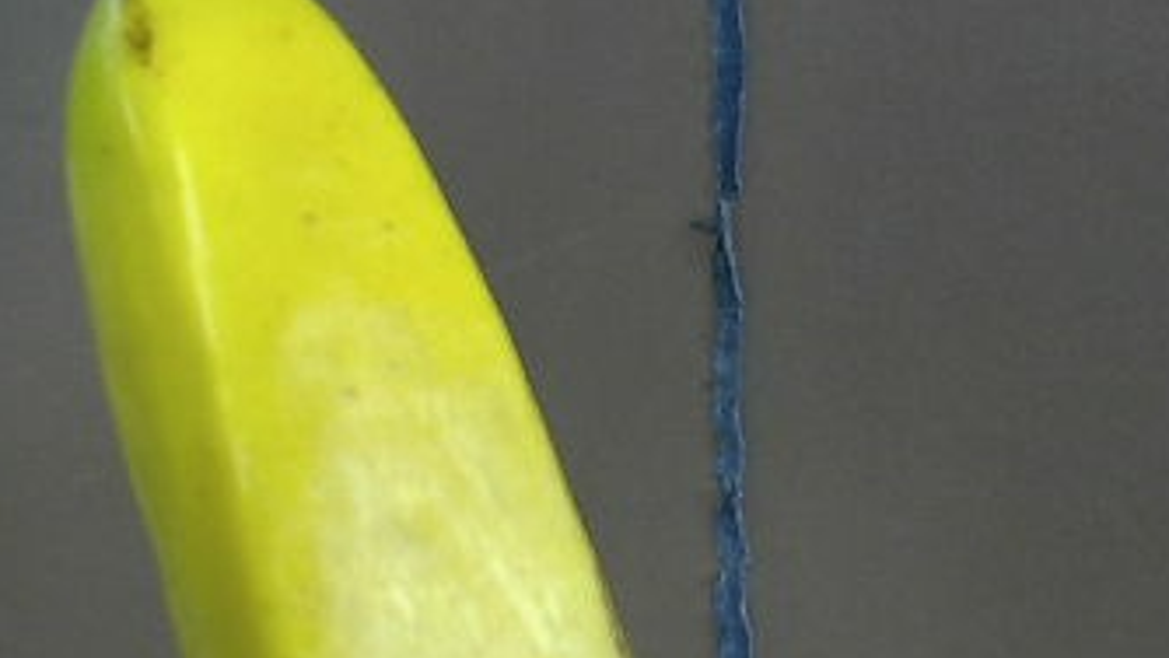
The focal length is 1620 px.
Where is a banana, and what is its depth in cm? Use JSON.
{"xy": [397, 628], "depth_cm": 12.4}
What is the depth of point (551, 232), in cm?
39.7
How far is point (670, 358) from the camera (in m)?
0.379
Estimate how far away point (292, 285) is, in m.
0.131
